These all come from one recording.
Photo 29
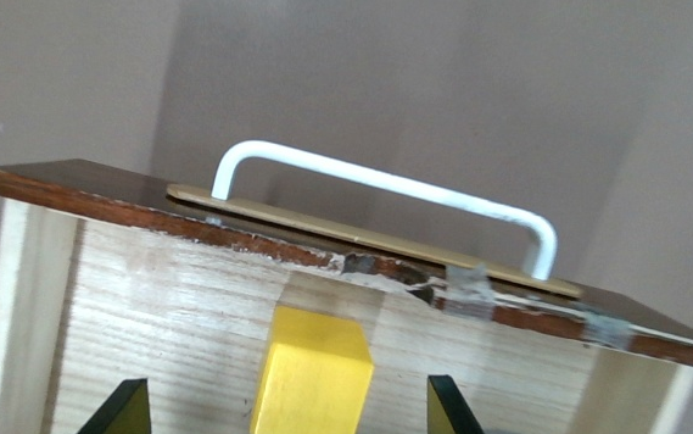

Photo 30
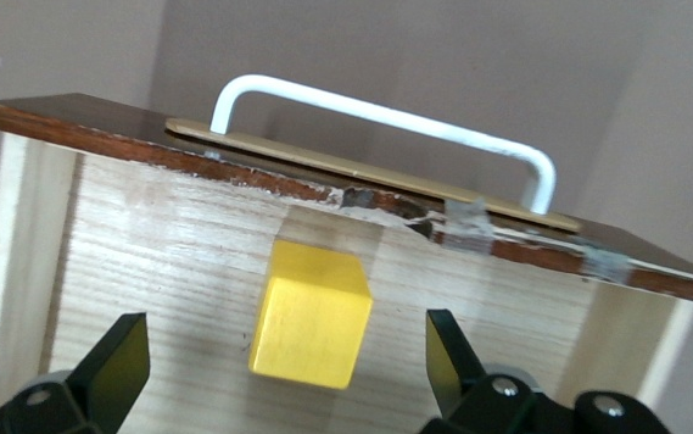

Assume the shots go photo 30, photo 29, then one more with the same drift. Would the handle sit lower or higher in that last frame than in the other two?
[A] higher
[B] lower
[B]
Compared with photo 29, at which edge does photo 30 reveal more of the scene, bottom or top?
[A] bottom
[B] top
[A]
